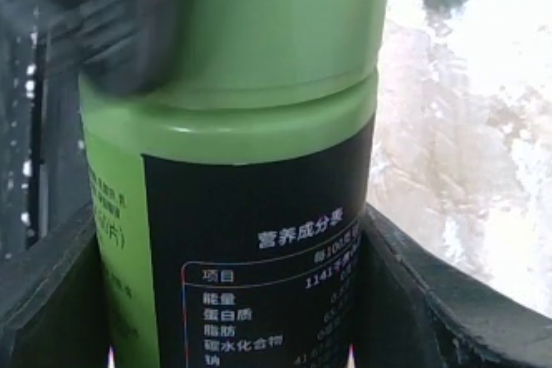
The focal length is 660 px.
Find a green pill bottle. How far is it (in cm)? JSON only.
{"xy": [228, 175], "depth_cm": 9.1}
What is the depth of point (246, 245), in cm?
9.7
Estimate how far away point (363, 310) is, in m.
0.128
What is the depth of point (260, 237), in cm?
9.7
